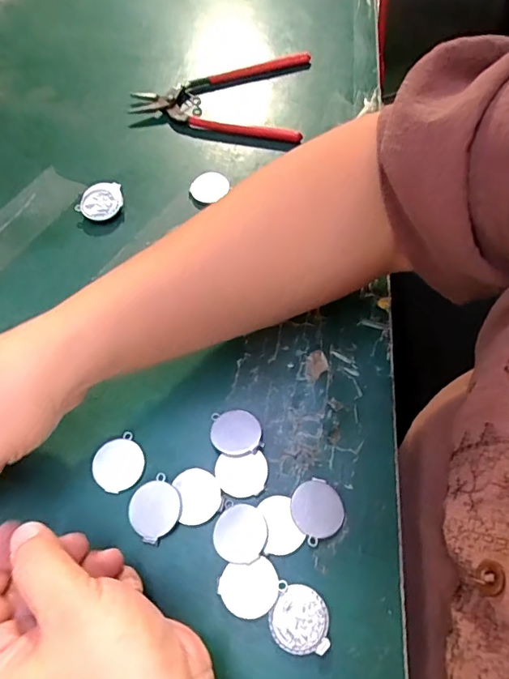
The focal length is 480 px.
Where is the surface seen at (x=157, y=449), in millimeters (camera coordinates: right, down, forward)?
(-57, 64, 283)

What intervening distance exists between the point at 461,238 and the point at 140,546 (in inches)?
8.97

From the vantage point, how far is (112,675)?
0.551ft

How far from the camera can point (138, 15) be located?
50.0 centimetres

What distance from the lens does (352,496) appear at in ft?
0.883

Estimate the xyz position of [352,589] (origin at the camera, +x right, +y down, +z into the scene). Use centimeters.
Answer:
(5.1, 12.9, 24.8)

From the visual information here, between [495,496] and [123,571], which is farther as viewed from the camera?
[123,571]

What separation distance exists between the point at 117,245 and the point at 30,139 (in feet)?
0.488

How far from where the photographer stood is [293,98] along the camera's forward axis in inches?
16.85

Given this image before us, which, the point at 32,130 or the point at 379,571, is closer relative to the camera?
the point at 379,571

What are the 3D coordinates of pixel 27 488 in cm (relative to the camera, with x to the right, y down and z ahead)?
(-12.8, 8.4, 27.3)

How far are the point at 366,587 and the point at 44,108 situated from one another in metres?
0.455

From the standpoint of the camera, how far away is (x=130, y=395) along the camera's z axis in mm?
304

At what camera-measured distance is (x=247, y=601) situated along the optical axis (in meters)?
0.242

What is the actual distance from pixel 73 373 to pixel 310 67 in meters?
0.377

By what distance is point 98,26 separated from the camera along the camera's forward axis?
1.593 ft

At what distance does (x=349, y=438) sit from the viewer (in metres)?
0.285

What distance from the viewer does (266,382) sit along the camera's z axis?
30.4cm

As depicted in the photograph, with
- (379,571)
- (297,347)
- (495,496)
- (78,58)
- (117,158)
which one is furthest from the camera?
(78,58)

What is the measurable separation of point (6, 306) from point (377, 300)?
0.840ft

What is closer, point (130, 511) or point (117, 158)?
point (130, 511)

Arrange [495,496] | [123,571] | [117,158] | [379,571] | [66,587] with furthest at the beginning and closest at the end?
[117,158]
[379,571]
[123,571]
[495,496]
[66,587]

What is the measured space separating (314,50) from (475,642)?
0.478m
